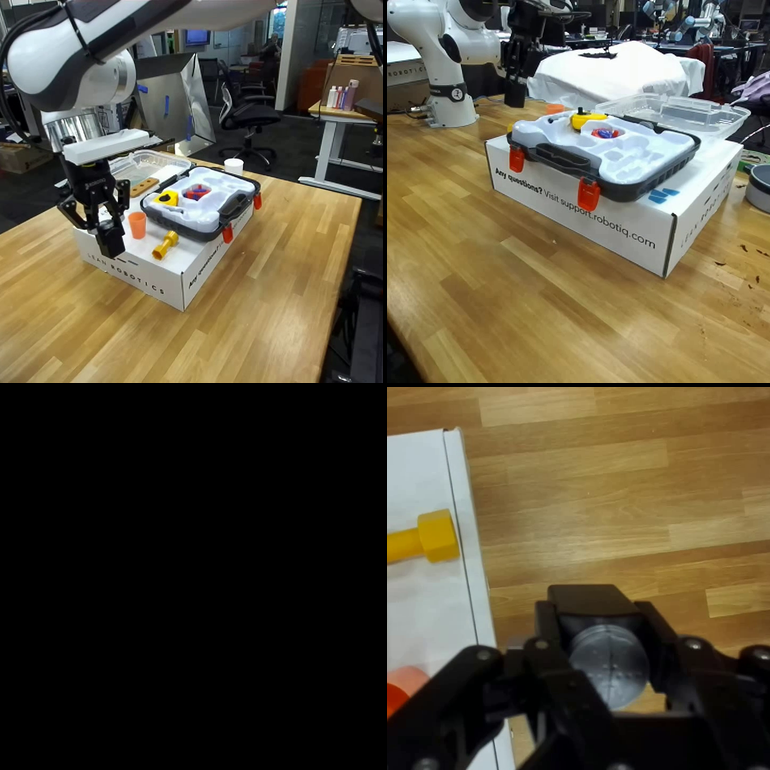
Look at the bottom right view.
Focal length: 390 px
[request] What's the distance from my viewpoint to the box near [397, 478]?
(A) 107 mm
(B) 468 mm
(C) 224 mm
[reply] (C)
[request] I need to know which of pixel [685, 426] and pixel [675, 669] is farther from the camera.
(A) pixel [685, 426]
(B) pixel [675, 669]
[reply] (A)
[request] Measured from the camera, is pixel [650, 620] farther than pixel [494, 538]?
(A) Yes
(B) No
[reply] (B)
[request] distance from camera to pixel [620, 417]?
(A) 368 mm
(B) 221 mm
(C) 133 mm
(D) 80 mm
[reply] (A)
